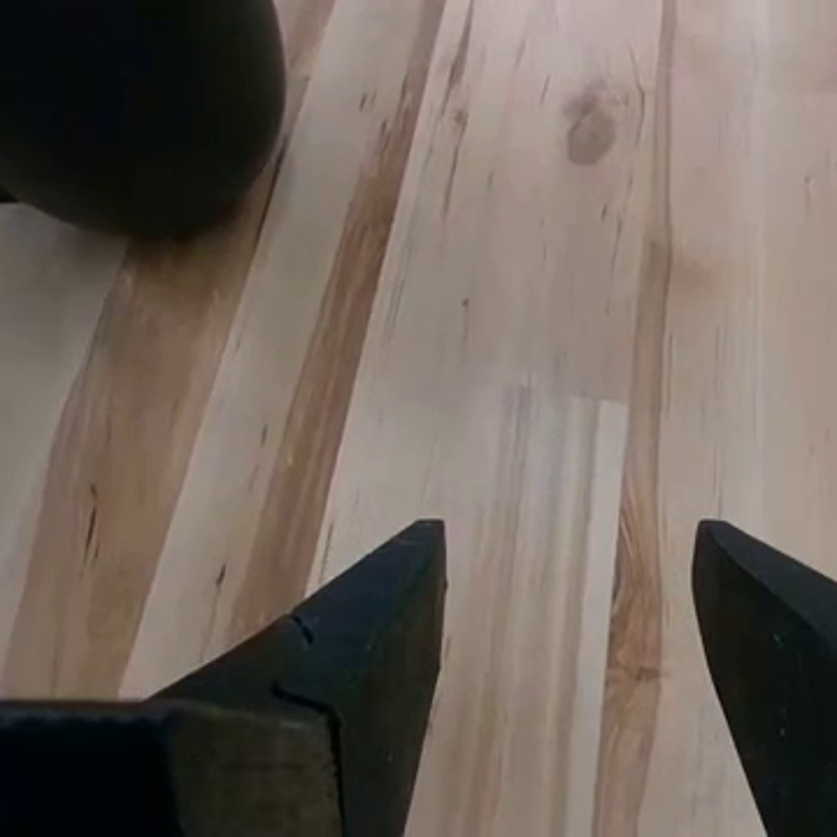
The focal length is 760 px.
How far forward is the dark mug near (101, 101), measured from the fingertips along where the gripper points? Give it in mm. Approximately 116 millimetres.
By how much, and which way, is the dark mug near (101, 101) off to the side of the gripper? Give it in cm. Left: 11.8 centimetres.
